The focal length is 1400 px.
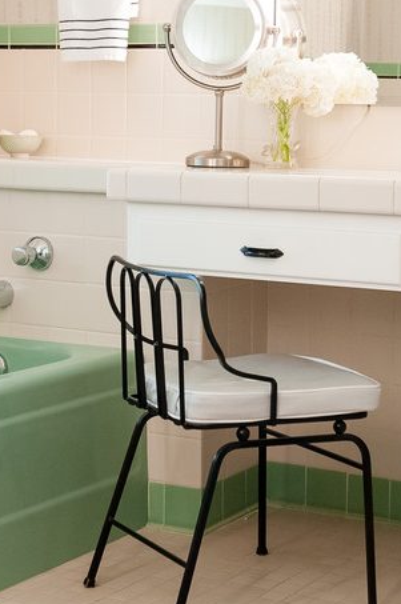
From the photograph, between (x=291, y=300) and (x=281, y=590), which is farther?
(x=291, y=300)

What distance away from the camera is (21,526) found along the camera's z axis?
3.02 m

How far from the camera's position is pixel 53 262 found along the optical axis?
3.51 metres

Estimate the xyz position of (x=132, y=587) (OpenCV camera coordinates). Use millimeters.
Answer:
(-141, 598, 2992)

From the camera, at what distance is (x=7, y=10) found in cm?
393

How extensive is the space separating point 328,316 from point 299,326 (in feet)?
0.28

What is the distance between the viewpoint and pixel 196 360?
3111 mm

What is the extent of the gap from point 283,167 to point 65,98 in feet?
2.66

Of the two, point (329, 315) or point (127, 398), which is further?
point (329, 315)

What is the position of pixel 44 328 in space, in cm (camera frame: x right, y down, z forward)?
(-39, 7, 353)

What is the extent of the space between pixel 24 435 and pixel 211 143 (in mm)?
988

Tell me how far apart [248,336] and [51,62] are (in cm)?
97

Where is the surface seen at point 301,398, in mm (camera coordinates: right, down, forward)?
(194, 183, 2684)

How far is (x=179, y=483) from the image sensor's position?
11.1 ft

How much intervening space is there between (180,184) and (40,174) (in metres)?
0.57

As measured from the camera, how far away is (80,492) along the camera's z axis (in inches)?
126

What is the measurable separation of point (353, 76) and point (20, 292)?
1004mm

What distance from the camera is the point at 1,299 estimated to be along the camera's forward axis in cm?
356

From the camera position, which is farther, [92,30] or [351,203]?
[92,30]

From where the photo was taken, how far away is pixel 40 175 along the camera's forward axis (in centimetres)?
346

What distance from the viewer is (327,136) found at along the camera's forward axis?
11.4 ft
